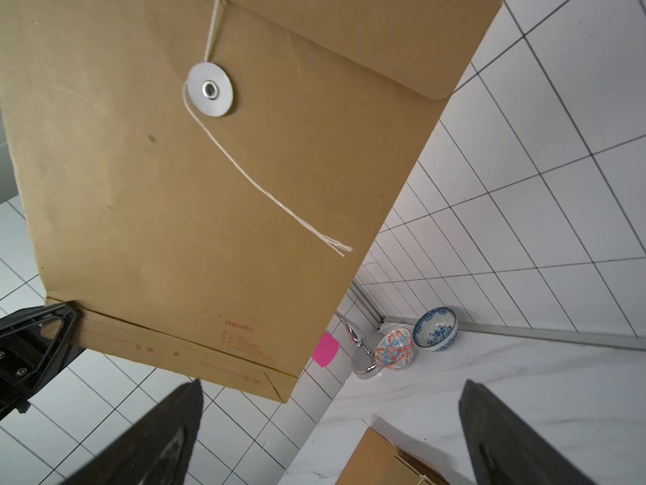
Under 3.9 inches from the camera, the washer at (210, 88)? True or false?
false

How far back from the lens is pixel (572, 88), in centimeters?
28.5 centimeters

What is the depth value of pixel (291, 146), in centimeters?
17.0 centimeters

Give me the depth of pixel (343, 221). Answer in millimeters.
193 millimeters

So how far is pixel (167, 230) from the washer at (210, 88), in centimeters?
10.5 centimeters

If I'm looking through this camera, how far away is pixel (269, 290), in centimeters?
23.2 centimeters

